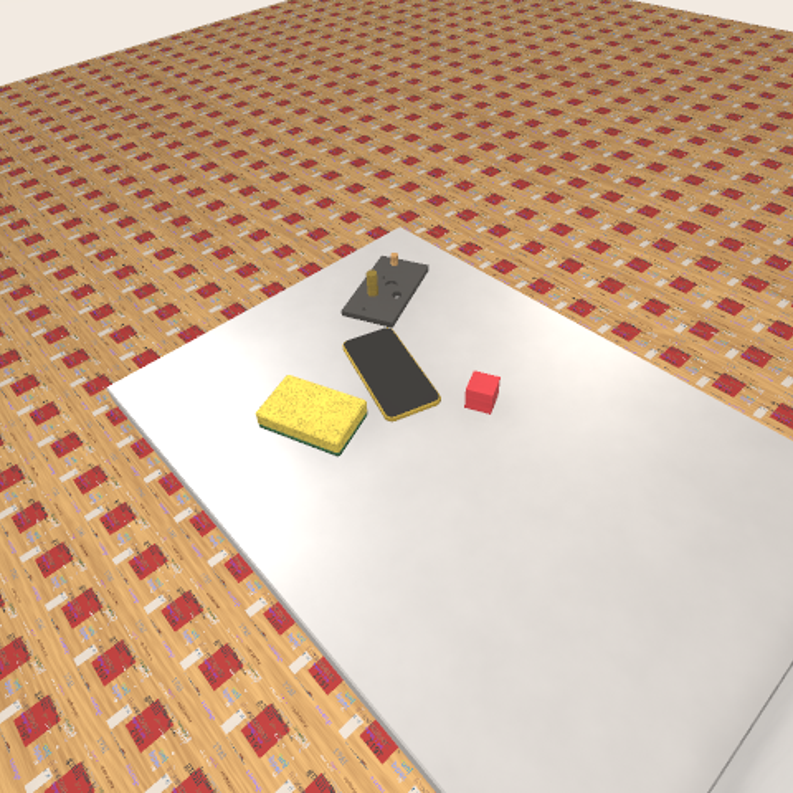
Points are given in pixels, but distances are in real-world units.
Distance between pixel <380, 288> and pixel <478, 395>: 26.2 centimetres
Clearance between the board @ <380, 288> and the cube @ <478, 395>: 15.5 centimetres
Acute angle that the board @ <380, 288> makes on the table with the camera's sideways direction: 67°
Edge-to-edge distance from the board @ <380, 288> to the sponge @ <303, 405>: 14.9 centimetres
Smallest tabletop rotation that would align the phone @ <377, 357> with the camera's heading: 23°
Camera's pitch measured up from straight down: 43°
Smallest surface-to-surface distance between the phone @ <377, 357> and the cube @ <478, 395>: 3.0 centimetres
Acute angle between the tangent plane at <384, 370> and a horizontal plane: 0°
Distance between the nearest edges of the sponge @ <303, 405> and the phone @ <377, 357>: 1.5 centimetres
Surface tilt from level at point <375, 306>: 0°
